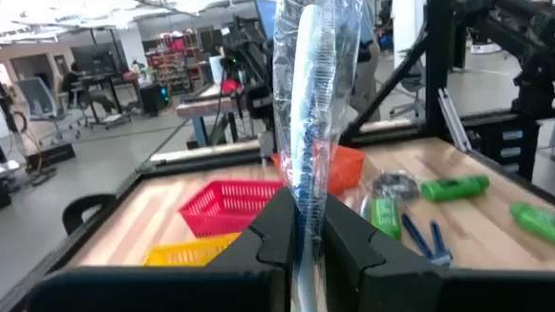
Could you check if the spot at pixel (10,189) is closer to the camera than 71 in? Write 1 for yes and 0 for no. 0
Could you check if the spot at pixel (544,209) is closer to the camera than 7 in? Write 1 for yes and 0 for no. 0
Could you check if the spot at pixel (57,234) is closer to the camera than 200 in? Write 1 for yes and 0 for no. 1
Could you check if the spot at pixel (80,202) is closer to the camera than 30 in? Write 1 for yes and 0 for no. 1
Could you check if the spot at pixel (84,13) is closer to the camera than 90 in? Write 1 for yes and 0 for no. 0
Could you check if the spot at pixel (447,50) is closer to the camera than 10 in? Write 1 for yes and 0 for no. 0
